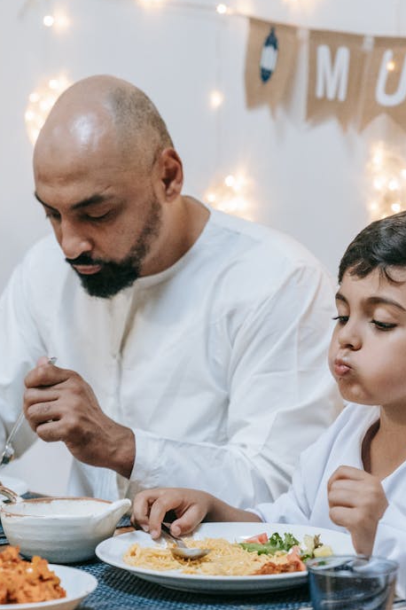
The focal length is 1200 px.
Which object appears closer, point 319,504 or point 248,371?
point 319,504

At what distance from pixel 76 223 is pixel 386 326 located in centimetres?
88

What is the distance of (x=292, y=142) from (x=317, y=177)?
0.13m

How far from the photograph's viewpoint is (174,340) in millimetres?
2443

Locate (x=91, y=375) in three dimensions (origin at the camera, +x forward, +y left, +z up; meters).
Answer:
(2.54, 0.24, -0.15)

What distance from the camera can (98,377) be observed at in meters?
2.53

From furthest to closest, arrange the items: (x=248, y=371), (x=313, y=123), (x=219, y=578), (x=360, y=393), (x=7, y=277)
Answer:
1. (x=7, y=277)
2. (x=313, y=123)
3. (x=248, y=371)
4. (x=360, y=393)
5. (x=219, y=578)

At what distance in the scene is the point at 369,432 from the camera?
5.86 feet

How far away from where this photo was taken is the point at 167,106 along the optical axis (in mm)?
3531

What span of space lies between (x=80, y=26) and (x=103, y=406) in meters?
1.77

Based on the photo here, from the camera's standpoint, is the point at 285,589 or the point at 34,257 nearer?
the point at 285,589

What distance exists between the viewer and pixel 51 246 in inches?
106

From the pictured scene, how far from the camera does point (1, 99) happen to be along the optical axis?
4.26m

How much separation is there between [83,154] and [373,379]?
90 cm

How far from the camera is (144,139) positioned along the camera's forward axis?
2.37m

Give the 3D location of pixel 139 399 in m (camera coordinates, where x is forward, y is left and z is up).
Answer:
(2.46, 0.13, -0.19)

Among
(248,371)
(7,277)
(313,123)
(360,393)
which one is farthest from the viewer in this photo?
(7,277)

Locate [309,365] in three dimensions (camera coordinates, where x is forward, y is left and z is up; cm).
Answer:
(236, -21, -12)

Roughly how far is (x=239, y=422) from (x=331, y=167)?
2.88 ft

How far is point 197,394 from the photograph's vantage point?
95.6 inches

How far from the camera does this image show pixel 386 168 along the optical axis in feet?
9.09

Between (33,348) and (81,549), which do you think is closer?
(81,549)

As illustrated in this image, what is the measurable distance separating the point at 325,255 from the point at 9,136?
167cm
